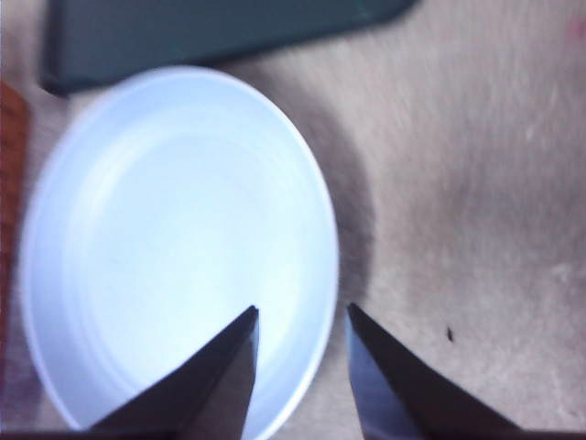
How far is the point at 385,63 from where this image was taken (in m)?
0.193

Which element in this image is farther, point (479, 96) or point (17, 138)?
point (17, 138)

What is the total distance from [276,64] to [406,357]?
0.567 feet

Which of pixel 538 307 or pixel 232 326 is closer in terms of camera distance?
pixel 232 326

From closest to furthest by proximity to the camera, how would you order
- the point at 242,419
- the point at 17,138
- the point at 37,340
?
1. the point at 242,419
2. the point at 37,340
3. the point at 17,138

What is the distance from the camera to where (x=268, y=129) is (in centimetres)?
21.1

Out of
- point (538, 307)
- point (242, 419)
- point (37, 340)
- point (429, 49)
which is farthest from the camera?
point (37, 340)

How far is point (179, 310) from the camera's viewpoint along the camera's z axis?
22.7 centimetres

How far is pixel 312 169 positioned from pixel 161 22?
0.144 metres

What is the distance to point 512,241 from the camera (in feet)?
0.540

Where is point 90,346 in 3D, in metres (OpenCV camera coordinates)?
(-0.123, 0.074, 0.243)

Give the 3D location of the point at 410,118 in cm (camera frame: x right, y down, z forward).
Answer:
(4.9, -4.5, 18.6)

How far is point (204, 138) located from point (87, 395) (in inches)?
6.05

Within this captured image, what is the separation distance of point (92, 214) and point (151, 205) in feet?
0.155

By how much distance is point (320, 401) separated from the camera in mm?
191

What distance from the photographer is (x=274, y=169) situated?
0.696 ft

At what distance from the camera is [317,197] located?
20.0 cm

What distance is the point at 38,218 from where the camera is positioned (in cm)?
24.3

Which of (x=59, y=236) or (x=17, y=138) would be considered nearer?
(x=59, y=236)

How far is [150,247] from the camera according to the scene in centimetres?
24.0

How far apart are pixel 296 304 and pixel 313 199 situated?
0.052 metres

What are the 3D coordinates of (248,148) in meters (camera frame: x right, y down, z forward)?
(-0.028, -0.038, 0.220)

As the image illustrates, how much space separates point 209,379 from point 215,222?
14.9 centimetres
